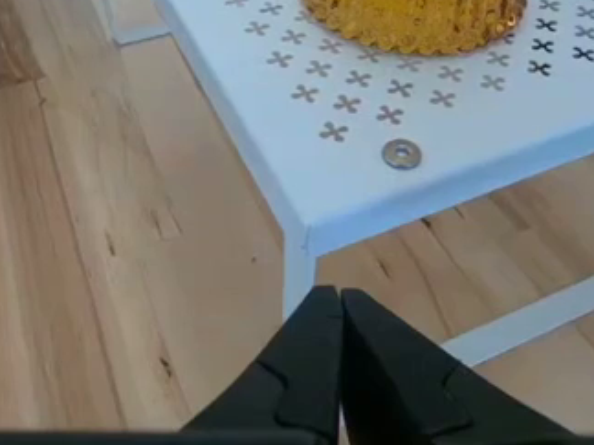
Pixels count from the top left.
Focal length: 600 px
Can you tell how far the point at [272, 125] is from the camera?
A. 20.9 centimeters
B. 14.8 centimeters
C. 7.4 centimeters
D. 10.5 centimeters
B

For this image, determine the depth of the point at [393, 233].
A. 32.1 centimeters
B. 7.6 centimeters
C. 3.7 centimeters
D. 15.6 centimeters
A

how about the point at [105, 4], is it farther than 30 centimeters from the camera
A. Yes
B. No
A

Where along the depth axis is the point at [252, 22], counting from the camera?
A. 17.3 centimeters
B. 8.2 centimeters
A

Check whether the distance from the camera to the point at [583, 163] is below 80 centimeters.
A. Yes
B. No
A

